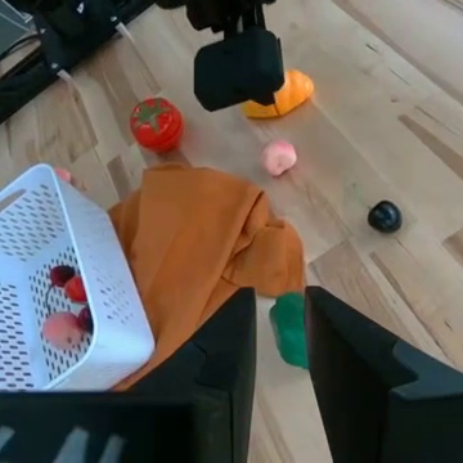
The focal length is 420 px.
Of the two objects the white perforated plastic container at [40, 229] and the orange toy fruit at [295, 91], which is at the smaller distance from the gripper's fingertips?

The orange toy fruit.

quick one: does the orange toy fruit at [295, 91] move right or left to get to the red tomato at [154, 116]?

Left.

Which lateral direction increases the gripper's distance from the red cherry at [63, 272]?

Right.

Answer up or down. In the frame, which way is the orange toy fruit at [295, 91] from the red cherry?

Up.

